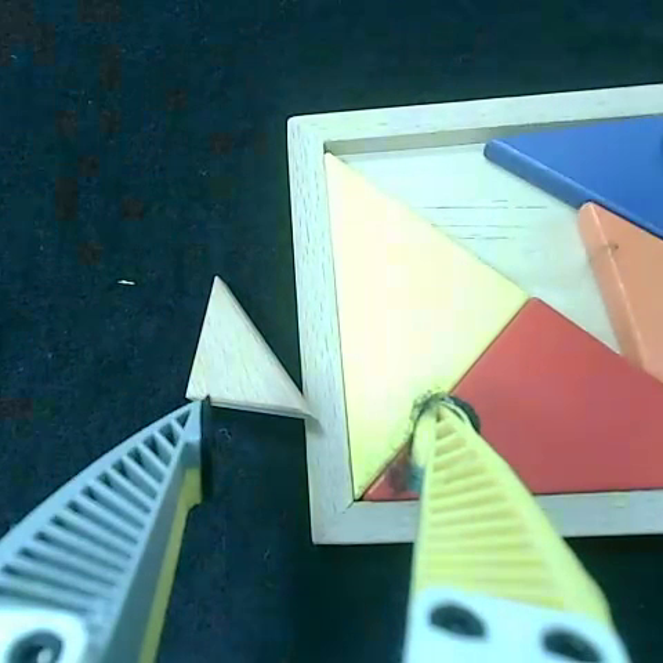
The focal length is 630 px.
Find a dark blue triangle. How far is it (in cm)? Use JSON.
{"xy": [618, 165], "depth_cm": 17.2}
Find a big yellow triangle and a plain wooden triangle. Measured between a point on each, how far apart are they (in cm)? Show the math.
Big yellow triangle: pixel (424, 307), depth ≈ 16.3 cm
Plain wooden triangle: pixel (236, 369), depth ≈ 15.8 cm
Offset across the image ≈ 5.1 cm
Depth offset = 16.3 − 15.8 = 0.5 cm
Total distance = √(offset across the image² + depth offset²) = √(5.1² + 0.5²) = 5.1 cm
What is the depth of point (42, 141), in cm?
19.8
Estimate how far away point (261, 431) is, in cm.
16.0
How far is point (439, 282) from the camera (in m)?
0.17
